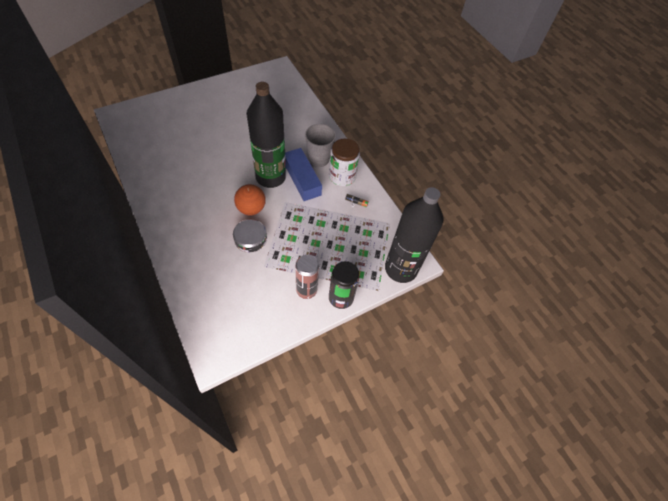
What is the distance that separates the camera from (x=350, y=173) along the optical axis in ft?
3.924

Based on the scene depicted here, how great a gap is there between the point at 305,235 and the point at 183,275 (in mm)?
323

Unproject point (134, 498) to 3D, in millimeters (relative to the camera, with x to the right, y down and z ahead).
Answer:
(-741, 921, 1614)

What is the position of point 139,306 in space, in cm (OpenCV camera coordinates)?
(-40.7, 11.6, 90.5)

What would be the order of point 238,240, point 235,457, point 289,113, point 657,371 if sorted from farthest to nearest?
point 657,371 → point 235,457 → point 289,113 → point 238,240

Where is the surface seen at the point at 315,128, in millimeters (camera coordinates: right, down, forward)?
(-53, -347, 1231)

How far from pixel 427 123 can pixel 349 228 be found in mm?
1802

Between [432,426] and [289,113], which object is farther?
[432,426]

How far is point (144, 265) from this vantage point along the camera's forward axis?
1280 millimetres

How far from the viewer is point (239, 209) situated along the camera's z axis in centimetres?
113.3

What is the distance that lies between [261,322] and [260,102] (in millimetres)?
512

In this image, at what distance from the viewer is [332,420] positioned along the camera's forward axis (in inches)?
70.72

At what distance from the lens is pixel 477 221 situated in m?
2.360

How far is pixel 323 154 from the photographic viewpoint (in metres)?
1.222

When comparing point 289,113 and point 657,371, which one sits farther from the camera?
point 657,371

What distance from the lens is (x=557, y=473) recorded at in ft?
5.741

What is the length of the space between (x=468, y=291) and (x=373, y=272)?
46.54 inches

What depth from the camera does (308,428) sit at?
1774 millimetres

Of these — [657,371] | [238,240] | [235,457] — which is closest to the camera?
[238,240]

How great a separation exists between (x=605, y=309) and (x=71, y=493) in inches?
96.53

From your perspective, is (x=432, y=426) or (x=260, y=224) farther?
(x=432, y=426)

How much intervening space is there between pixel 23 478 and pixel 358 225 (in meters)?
1.597

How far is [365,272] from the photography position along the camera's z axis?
1.107 metres
